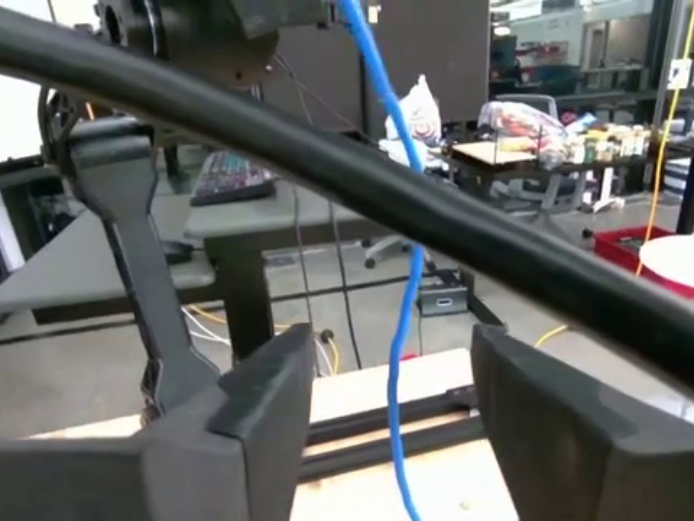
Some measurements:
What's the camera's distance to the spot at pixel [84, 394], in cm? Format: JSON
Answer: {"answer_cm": 195.3}
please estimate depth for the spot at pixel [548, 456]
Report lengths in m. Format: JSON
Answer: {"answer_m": 0.072}
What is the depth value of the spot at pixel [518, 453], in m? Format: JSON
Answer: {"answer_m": 0.082}
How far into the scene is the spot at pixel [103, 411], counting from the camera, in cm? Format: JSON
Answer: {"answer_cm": 184.4}
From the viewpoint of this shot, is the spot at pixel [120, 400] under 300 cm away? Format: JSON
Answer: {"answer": true}
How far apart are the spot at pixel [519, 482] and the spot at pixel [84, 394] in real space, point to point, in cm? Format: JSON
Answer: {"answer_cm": 224.7}
